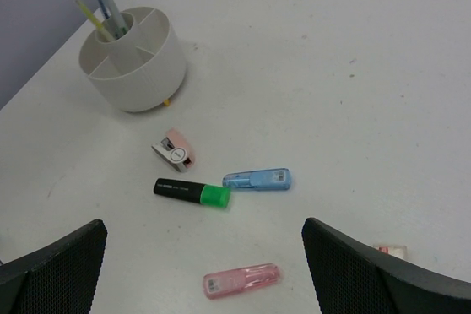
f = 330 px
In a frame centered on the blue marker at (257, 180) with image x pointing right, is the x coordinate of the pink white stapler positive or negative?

negative

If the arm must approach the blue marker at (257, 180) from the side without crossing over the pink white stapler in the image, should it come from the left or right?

right

